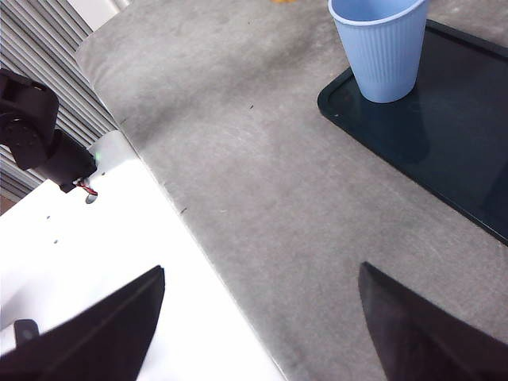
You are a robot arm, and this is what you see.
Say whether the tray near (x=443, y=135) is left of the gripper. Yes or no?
No
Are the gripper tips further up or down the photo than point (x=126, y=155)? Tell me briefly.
The gripper tips are further down in the photo.
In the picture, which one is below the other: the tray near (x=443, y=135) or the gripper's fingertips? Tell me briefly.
In the picture, the gripper's fingertips are below the tray near (x=443, y=135).
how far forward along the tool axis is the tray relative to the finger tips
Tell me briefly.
22.1 cm forward.
